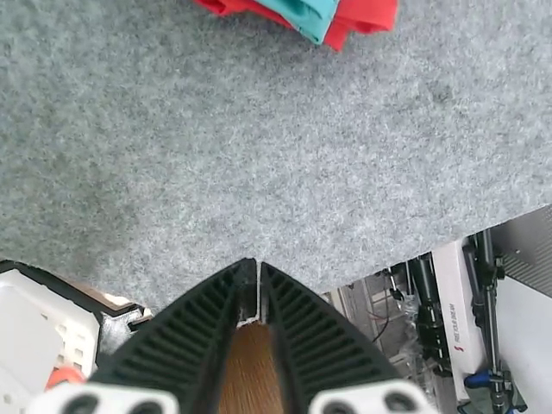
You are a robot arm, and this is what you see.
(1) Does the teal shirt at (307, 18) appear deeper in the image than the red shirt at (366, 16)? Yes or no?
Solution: no
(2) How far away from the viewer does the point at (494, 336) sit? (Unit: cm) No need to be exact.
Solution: approx. 106 cm
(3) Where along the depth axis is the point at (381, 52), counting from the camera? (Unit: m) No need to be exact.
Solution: approx. 0.22 m
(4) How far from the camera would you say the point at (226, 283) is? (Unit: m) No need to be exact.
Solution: approx. 0.12 m
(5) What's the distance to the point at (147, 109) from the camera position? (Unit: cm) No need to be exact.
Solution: approx. 20 cm
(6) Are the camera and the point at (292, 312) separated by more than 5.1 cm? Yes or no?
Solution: yes
